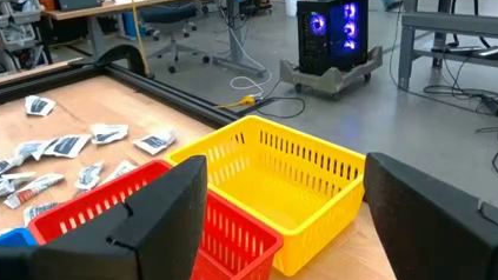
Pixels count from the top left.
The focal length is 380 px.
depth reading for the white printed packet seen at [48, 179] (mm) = 417
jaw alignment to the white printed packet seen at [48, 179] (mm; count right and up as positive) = -230, -169
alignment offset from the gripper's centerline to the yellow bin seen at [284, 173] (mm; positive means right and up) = 26, -140
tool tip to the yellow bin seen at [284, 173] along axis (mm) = 232
